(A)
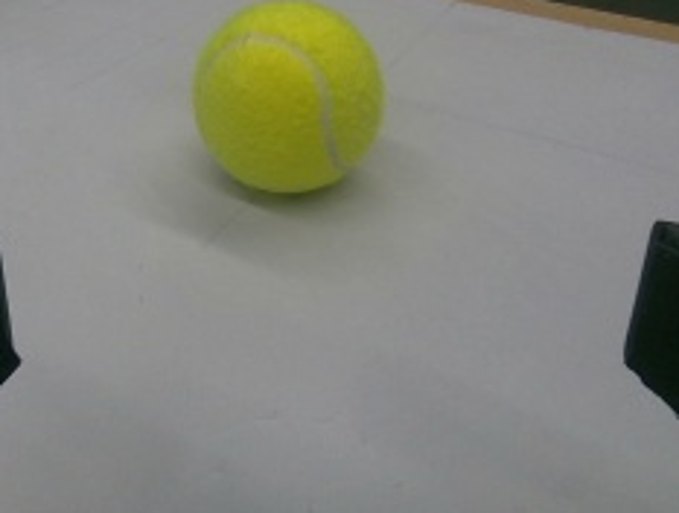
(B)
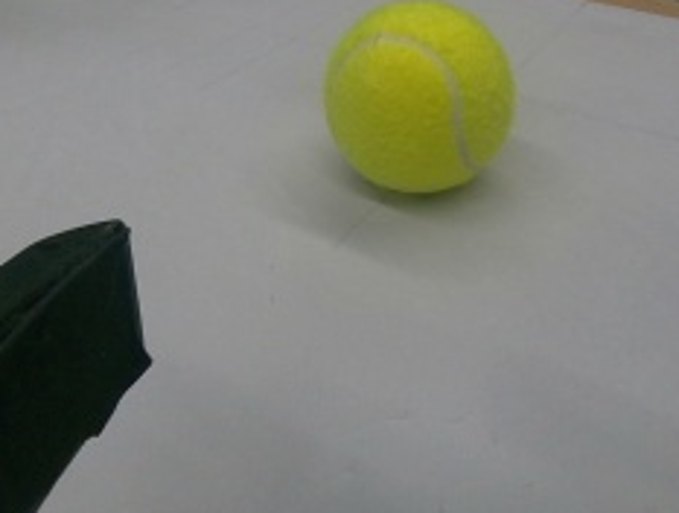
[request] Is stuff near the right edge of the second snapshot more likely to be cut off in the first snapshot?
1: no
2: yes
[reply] 1
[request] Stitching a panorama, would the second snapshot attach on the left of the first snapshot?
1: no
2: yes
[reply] 2
